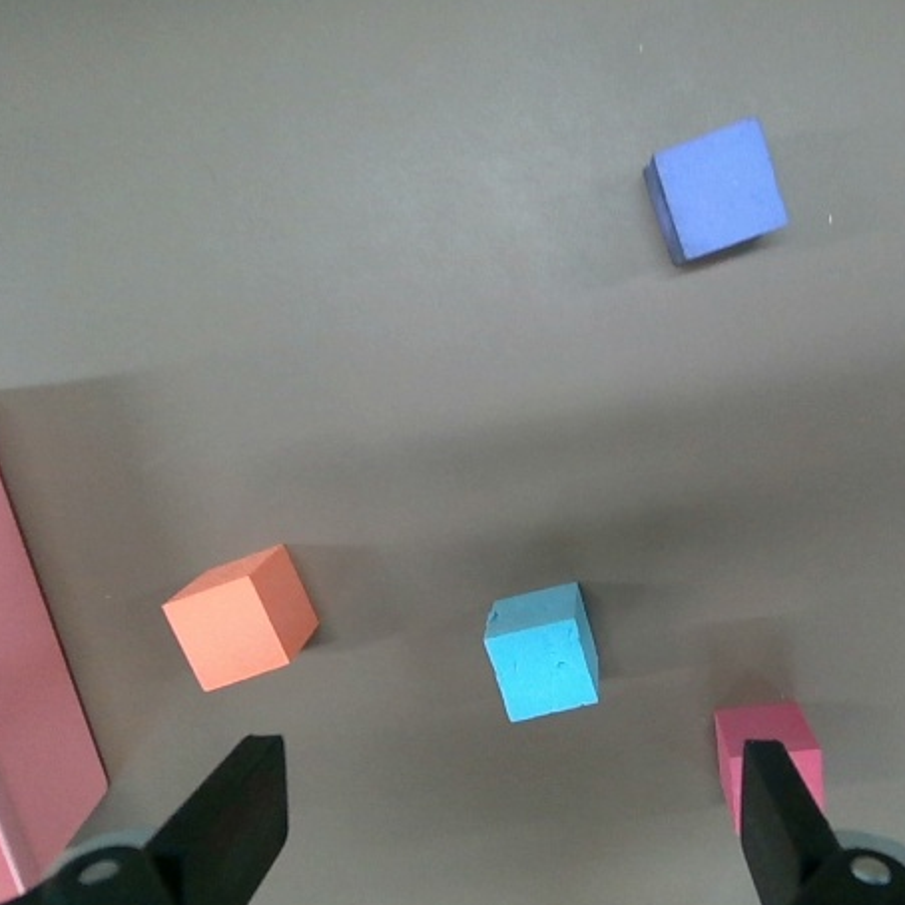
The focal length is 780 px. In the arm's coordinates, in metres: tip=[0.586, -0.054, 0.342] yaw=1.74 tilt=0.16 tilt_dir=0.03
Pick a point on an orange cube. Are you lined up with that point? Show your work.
Orange cube: pixel (244, 616)
Where the gripper would land: (561, 429)
Offset right in the image ≈ -0.195 m
Offset up in the image ≈ -0.100 m
Image right, in the arm's axes = (cos(yaw), sin(yaw)) = (cos(1.74), sin(1.74)) = (-0.168, 0.986)
Image up, in the arm's axes = (-sin(yaw), cos(yaw)) = (-0.986, -0.168)
Move = offset right × image right + offset up × image up = -0.195 × (-0.168, 0.986) + (-0.100) × (-0.986, -0.168) = (0.131, -0.175) m
Target = tip + move = (0.586, -0.054) + (0.131, -0.175) = (0.717, -0.229) m
Length of the move = √(0.131² + (-0.175)²) = 0.219 m
Lined up (within 0.02 m)? 0.219 ≥ 0.02, so no
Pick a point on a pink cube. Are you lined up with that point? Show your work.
Pink cube: pixel (780, 720)
Where the gripper would land: (561, 429)
Offset right in the image ≈ 0.146 m
Offset up in the image ≈ -0.199 m
Image right, in the arm's axes = (cos(yaw), sin(yaw)) = (cos(1.74), sin(1.74)) = (-0.168, 0.986)
Image up, in the arm's axes = (-sin(yaw), cos(yaw)) = (-0.986, -0.168)
Move = offset right × image right + offset up × image up = 0.146 × (-0.168, 0.986) + (-0.199) × (-0.986, -0.168) = (0.172, 0.177) m
Target = tip + move = (0.586, -0.054) + (0.172, 0.177) = (0.758, 0.123) m
Length of the move = √(0.172² + 0.177²) = 0.247 m
Lined up (within 0.02 m)? 0.247 ≥ 0.02, so no
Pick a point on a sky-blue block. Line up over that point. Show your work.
Sky-blue block: pixel (541, 644)
Where the gripper would land: (561, 429)
Offset right in the image ≈ -0.013 m
Offset up in the image ≈ -0.119 m
Image right, in the arm's axes = (cos(yaw), sin(yaw)) = (cos(1.74), sin(1.74)) = (-0.168, 0.986)
Image up, in the arm's axes = (-sin(yaw), cos(yaw)) = (-0.986, -0.168)
Move = offset right × image right + offset up × image up = -0.013 × (-0.168, 0.986) + (-0.119) × (-0.986, -0.168) = (0.120, 0.007) m
Target = tip + move = (0.586, -0.054) + (0.120, 0.007) = (0.706, -0.047) m
Length of the move = √(0.120² + 0.007²) = 0.120 m
Already lined up (within 0.02 m)? 0.120 ≥ 0.02, so no
